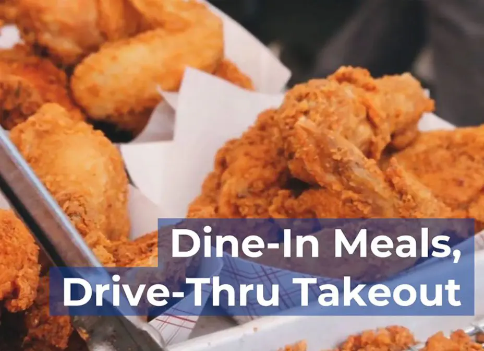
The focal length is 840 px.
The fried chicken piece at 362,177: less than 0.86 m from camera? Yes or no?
Yes.

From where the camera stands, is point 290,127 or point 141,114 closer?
Point 290,127.

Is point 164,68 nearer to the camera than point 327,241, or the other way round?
Point 327,241.

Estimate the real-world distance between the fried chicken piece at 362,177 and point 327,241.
0.036 m.

